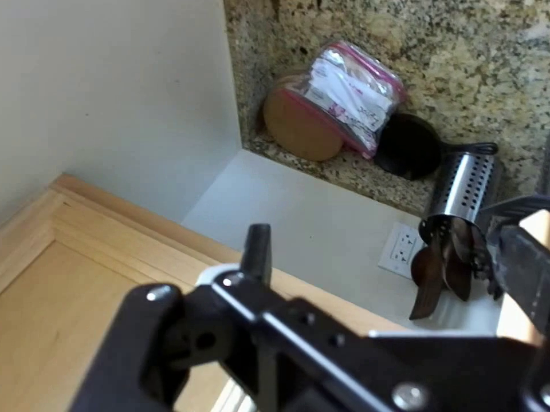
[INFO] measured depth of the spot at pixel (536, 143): 707mm
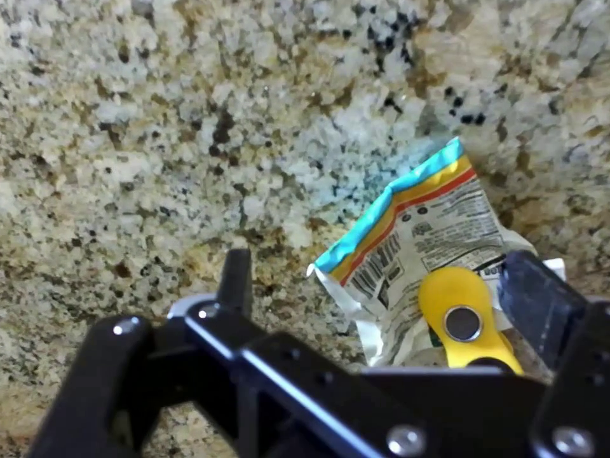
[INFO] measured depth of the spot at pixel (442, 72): 198mm
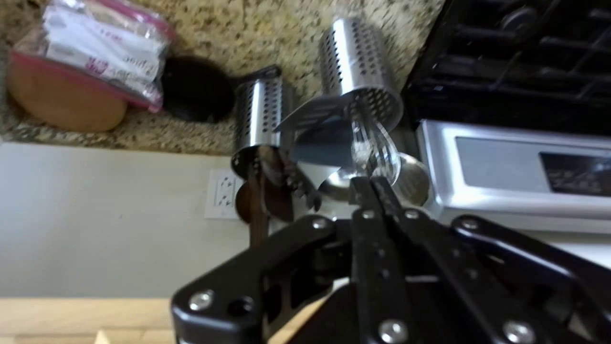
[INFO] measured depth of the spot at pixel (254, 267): 97mm
